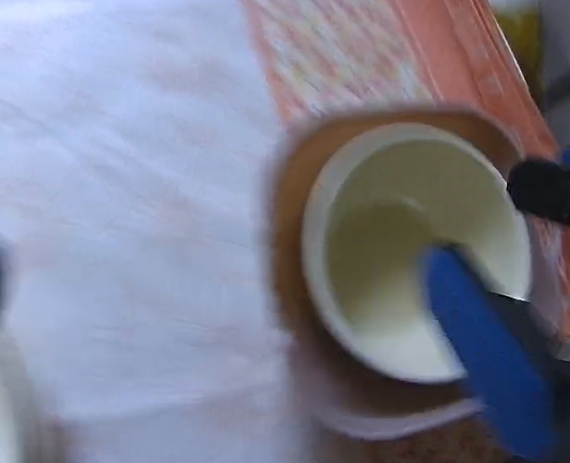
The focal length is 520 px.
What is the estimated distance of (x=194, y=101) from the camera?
286mm

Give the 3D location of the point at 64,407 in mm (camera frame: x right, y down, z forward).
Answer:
(-102, 92, 229)

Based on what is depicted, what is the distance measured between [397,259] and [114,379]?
148 millimetres

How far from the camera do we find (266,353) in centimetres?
26.6

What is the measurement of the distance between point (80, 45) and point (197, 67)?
72 millimetres

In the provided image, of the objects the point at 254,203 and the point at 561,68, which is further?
the point at 561,68

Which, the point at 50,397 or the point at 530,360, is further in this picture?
the point at 50,397

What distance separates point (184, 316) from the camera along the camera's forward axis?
25.8cm

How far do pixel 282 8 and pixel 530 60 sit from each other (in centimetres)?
49.5

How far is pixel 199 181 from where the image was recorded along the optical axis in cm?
27.7

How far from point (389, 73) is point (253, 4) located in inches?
4.01

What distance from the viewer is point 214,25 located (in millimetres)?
301

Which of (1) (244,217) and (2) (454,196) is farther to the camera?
(1) (244,217)

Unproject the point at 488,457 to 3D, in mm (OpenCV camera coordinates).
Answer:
(127, 147, 286)

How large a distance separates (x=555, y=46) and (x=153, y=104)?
0.80m

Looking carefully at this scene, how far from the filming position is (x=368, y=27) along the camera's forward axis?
0.33m

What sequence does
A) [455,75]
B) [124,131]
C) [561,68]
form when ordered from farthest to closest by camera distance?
[561,68], [455,75], [124,131]

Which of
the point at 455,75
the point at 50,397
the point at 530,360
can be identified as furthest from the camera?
the point at 455,75

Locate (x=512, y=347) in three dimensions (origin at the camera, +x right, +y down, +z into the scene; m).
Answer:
(0.041, 0.023, 0.088)

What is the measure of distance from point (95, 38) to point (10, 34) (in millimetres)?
53

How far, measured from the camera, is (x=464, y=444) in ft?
0.93

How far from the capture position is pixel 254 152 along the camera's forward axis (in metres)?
0.29

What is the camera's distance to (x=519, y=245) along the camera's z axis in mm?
237
